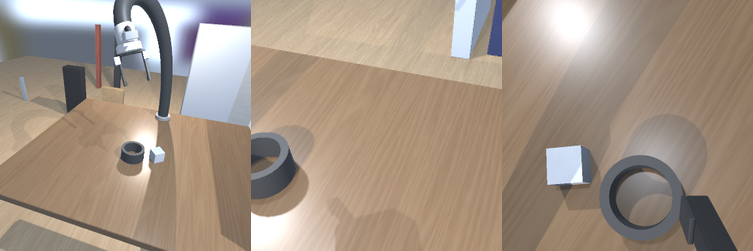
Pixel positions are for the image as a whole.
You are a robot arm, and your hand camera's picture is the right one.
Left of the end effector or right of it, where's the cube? left
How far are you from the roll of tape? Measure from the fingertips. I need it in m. 0.300
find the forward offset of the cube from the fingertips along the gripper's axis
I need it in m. 0.280
